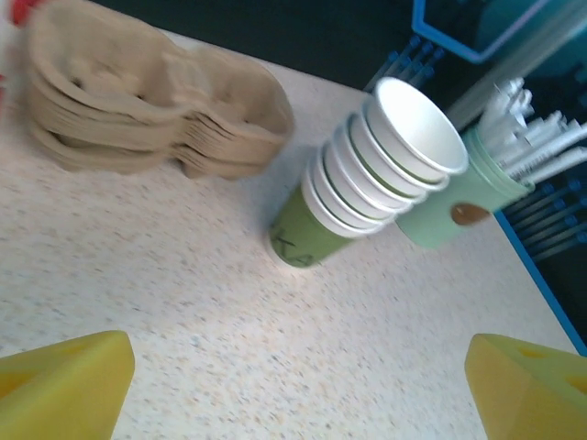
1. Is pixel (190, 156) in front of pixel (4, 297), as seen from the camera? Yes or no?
No.
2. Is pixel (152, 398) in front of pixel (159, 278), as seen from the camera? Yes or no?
Yes.
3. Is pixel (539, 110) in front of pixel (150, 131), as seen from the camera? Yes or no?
No.
